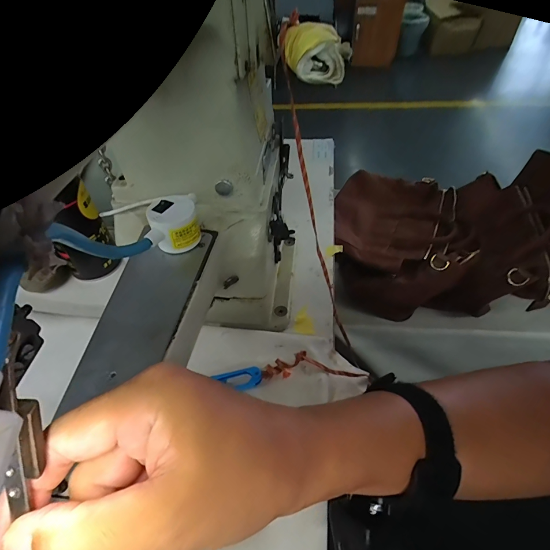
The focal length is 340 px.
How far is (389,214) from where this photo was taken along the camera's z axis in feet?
2.415

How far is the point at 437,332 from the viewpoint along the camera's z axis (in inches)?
25.52

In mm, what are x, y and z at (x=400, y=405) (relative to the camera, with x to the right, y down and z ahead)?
(76, 79, 204)

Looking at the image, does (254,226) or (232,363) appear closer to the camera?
(254,226)

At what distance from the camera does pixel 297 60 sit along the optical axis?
0.215m

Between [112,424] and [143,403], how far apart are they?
15 mm

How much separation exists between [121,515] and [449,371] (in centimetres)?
75.0

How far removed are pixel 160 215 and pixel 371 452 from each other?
206mm

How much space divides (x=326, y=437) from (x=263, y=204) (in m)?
0.203

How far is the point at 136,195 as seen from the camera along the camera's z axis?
0.304 meters

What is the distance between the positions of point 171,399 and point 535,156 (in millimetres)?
921

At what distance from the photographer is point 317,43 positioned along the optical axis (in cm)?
20.7

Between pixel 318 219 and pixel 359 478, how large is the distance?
40.9 cm

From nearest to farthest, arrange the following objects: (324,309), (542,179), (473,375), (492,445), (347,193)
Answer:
1. (492,445)
2. (473,375)
3. (324,309)
4. (347,193)
5. (542,179)

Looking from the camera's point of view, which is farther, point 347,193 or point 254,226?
point 347,193

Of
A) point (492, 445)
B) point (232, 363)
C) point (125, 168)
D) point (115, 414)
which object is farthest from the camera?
point (232, 363)

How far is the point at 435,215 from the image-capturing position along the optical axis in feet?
2.322

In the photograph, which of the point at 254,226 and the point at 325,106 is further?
the point at 325,106

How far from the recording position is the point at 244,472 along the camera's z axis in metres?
0.140

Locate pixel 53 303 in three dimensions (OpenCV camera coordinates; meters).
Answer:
(-0.280, 0.036, 0.428)

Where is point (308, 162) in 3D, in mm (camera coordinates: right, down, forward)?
(64, -213, 642)

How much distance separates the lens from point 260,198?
0.305 m

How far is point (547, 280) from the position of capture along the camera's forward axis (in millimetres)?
521
